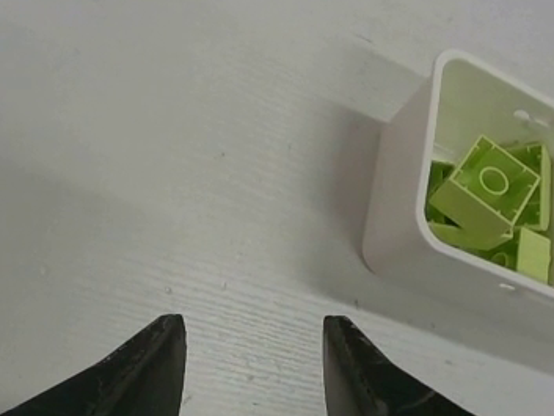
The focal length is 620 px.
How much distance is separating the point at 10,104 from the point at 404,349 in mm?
204

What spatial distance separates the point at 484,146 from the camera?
259 mm

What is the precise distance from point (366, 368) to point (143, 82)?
0.208 meters

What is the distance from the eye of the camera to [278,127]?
301mm

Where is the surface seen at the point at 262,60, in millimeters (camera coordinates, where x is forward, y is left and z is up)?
(310, 7, 72)

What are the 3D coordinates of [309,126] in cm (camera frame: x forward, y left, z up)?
(30.8, -1.6, 4.0)

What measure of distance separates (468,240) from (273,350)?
97mm

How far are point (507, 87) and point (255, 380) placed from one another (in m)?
0.176

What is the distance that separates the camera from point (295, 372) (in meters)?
0.263

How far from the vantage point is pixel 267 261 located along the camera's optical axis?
27.5 cm

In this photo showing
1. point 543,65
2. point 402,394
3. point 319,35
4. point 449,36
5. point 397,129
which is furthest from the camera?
point 543,65

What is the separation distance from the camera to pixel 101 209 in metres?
0.253

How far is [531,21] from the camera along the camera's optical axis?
40.5 centimetres

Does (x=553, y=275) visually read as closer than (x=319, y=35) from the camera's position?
Yes

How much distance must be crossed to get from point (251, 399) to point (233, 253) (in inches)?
2.49

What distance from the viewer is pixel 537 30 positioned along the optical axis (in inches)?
15.92

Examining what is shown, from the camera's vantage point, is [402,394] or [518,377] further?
[518,377]

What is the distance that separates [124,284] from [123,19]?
12.3cm

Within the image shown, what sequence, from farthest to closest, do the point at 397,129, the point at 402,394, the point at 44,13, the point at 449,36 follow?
1. the point at 449,36
2. the point at 397,129
3. the point at 44,13
4. the point at 402,394

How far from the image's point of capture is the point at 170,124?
0.913 feet

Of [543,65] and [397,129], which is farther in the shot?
[543,65]

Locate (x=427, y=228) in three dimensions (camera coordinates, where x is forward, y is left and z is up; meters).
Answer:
(0.239, -0.059, -0.008)

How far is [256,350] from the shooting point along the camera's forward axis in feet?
0.850
